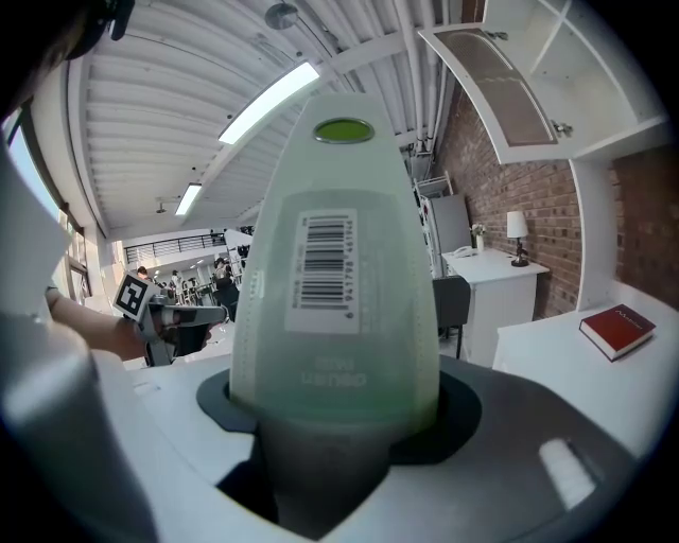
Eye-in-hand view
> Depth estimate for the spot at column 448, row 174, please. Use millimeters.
2290 millimeters
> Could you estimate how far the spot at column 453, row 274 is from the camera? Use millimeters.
1561 millimeters
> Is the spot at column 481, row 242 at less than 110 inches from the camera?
yes
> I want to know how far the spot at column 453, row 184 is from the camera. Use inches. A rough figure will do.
87 inches
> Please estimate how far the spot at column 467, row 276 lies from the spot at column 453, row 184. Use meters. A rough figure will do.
2.23 meters
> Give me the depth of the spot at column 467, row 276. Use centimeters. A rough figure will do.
95 centimeters
